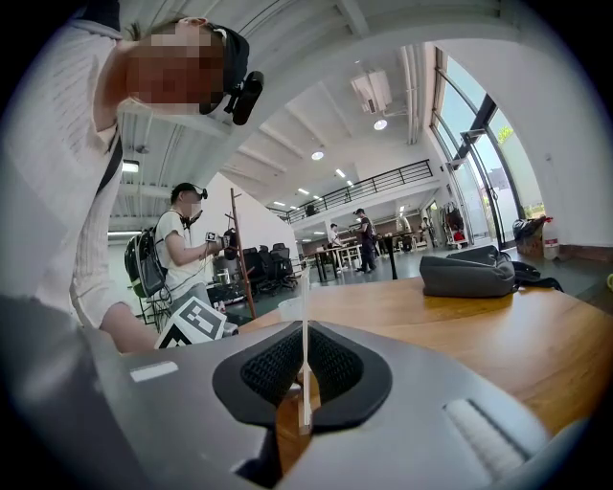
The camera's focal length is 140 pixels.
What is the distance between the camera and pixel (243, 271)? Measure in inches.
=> Depth: 45.9 in.
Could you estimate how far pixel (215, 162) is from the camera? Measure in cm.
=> 183.2 cm or so.
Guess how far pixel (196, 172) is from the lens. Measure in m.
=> Estimated at 2.004 m.
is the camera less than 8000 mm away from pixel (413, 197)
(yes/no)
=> Yes.
